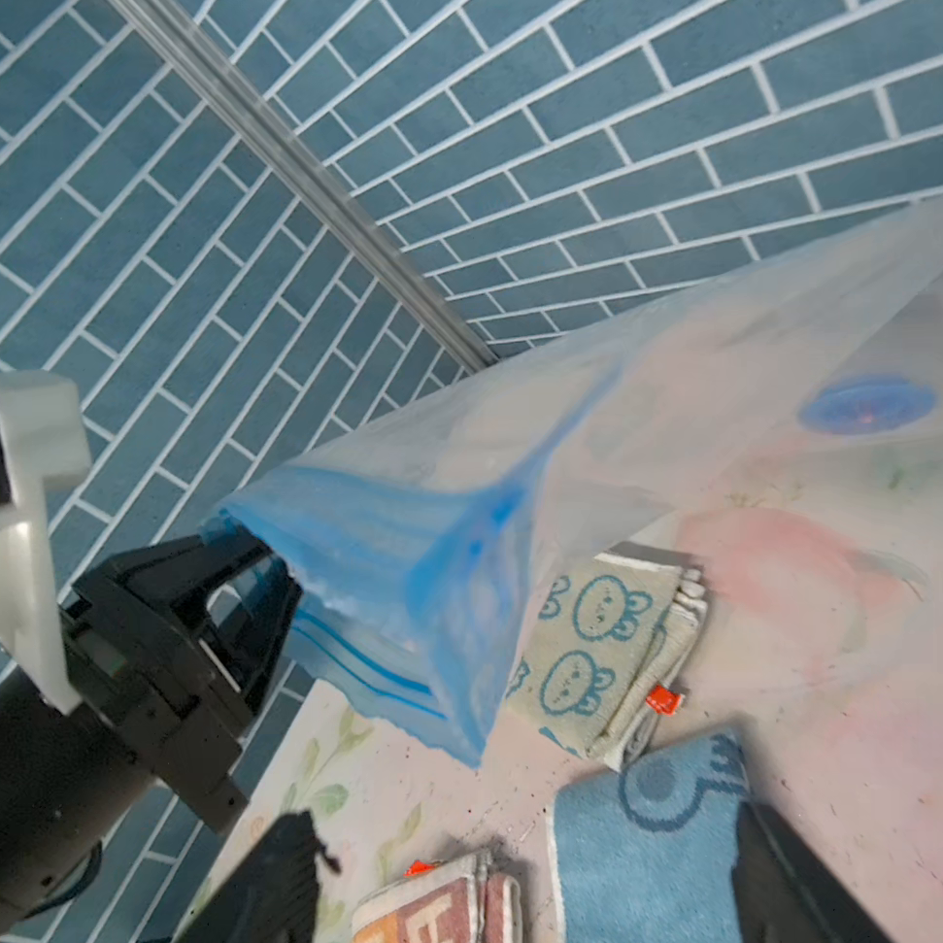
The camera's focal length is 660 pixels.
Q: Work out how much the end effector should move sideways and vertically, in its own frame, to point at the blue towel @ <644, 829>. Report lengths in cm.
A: Right 8 centimeters and down 26 centimeters.
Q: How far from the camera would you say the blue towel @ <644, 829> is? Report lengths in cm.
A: 38 centimeters.
